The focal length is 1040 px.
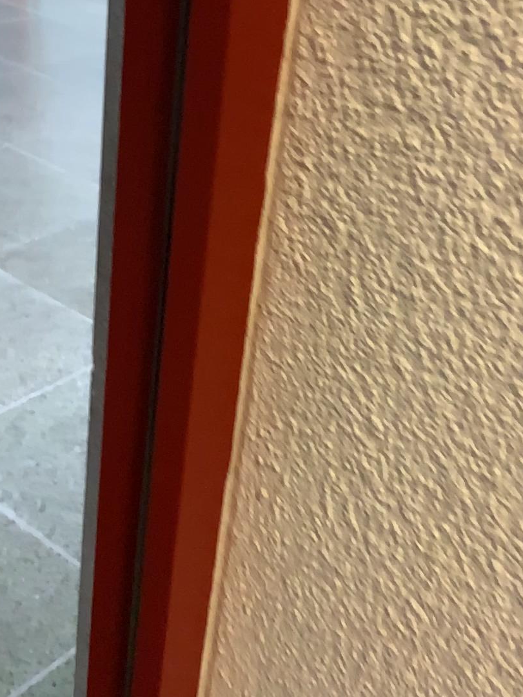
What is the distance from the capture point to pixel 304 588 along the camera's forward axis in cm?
42

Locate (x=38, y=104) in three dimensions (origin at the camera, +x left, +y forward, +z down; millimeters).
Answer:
(958, 4397, -1046)

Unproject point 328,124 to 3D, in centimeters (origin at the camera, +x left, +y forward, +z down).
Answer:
(-2, 33, -7)

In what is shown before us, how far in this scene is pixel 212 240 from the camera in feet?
1.13

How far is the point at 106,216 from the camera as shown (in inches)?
15.9

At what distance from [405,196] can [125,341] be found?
0.46 ft

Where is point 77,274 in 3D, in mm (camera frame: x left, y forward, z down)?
(577, 3236, -233)

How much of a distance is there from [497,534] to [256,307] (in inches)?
4.6

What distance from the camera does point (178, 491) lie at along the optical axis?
42 centimetres

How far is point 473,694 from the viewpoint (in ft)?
1.24

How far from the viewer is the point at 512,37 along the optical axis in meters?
0.28

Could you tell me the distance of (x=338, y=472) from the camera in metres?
0.38

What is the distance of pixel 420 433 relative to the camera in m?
0.35

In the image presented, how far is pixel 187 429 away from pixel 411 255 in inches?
4.7

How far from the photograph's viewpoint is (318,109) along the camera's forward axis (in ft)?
1.09
